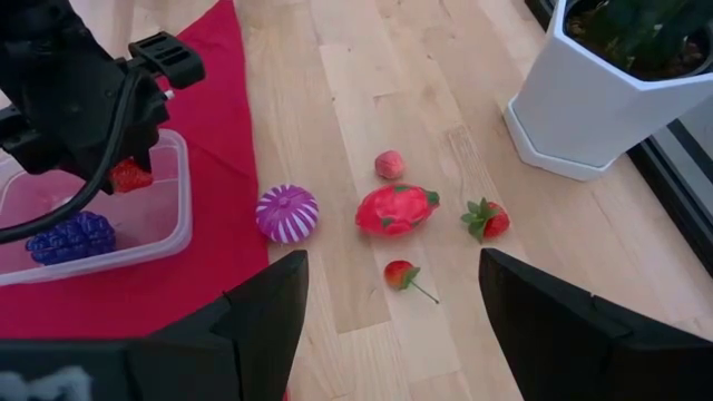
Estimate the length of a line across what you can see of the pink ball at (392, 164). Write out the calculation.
Physical size ≈ 2.8 cm
Opposite edges: (375, 164), (403, 164)
Apparent size = 403 - 375 = 28 px
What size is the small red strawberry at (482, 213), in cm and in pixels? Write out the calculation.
Physical size ≈ 3.7 cm
Opposite edges: (475, 202), (497, 236)
Apparent size = sqrt((497 - 475)^2 + (236 - 202)^2) = 40 px
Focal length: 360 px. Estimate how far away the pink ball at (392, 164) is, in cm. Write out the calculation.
Distance from the camera = focal length * physical size / apparent size = 360 * 2.8 / 28 = 36.0 cm
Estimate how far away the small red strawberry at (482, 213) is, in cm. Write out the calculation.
Distance from the camera = focal length * physical size / apparent size = 360 * 3.7 / 40 = 33.3 cm
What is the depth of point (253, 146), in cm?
39.0
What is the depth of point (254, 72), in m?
0.439
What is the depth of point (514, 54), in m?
0.461
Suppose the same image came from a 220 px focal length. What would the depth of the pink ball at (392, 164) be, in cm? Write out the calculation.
Distance from the camera = focal length * physical size / apparent size = 220 * 2.8 / 28 = 22.0 cm
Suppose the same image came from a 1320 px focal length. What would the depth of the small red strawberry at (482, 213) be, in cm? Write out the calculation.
Distance from the camera = focal length * physical size / apparent size = 1320 * 3.7 / 40 = 122.1 cm
